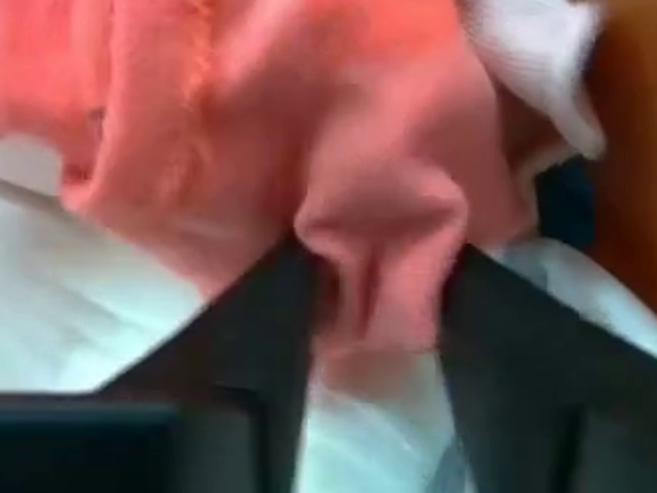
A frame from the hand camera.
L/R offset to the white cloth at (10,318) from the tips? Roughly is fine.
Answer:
Left by 6 centimetres
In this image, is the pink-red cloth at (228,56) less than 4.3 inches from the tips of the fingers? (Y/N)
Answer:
Y
